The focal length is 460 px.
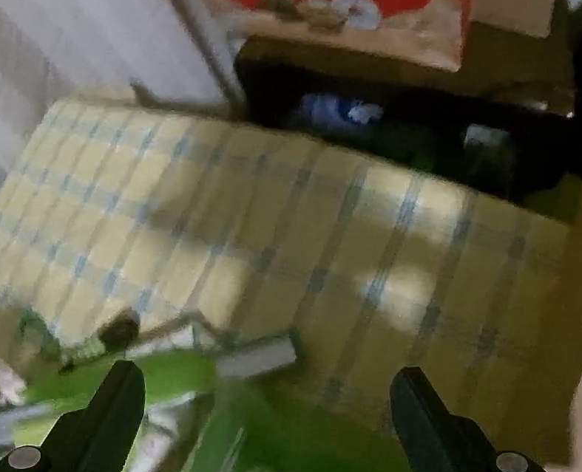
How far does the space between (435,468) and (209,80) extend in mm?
491

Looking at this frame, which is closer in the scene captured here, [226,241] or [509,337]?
[509,337]

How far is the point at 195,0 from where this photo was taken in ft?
1.685

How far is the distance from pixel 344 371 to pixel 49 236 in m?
0.218

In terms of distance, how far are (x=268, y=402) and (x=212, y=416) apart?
0.027 metres

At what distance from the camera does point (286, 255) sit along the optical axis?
0.232 metres

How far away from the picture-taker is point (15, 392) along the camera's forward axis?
201mm

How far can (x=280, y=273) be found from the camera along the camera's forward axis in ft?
0.752

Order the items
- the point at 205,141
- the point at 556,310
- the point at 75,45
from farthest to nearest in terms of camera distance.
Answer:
the point at 75,45 > the point at 205,141 > the point at 556,310

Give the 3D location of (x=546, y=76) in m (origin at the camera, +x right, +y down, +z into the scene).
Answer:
(0.286, -0.178, 0.427)

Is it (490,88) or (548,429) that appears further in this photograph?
(490,88)

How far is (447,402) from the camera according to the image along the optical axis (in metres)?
0.185

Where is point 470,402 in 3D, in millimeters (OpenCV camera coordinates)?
(81, 73, 182)

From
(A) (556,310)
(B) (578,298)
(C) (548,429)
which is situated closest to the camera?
(C) (548,429)

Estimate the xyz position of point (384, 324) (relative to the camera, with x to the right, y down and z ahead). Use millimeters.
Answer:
(44, 41, 206)

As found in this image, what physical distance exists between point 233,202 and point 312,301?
73 millimetres

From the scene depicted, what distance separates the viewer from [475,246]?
8.19 inches

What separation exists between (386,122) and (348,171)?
401 mm

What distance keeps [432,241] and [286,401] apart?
103 millimetres

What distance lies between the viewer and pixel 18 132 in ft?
1.084

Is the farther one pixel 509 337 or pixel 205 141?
pixel 205 141

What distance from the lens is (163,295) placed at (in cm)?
24.1

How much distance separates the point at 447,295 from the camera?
8.01 inches
